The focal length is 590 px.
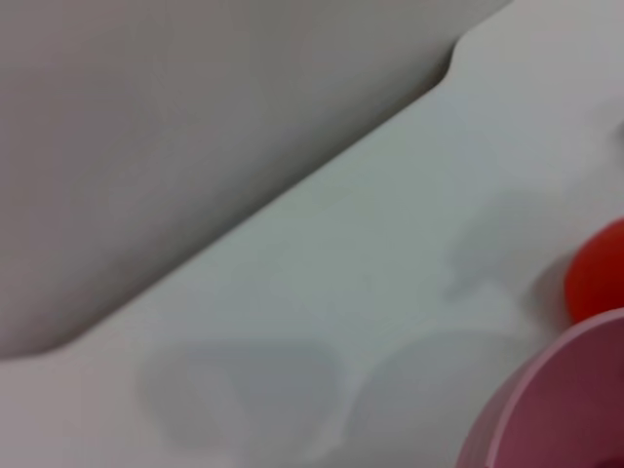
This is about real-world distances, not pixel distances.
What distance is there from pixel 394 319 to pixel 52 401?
0.183m

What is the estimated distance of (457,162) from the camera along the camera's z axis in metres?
0.383

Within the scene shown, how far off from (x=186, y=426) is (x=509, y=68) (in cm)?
32.5

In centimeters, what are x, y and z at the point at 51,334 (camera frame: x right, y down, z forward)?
(-14.7, 5.7, 34.7)

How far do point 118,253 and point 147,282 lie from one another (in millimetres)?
41

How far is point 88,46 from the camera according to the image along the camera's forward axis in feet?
0.808

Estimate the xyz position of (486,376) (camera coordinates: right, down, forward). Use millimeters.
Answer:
(92, 72, 304)

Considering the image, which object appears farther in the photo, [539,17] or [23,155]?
[539,17]

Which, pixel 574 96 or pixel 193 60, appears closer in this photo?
pixel 193 60

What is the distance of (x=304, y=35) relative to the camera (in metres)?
0.331

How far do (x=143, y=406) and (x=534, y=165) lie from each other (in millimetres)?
273

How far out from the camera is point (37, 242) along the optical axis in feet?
0.977

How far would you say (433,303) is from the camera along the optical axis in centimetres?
32.8

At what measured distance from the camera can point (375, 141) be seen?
1.302 ft

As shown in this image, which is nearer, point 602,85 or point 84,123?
point 84,123

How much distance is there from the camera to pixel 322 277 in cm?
34.0

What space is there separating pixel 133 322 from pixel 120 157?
92mm

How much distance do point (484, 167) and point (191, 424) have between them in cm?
23.4

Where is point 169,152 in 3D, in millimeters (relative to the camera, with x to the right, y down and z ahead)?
(-73, -45, 319)

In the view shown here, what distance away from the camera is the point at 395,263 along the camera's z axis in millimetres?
343

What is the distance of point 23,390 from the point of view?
31.1 centimetres
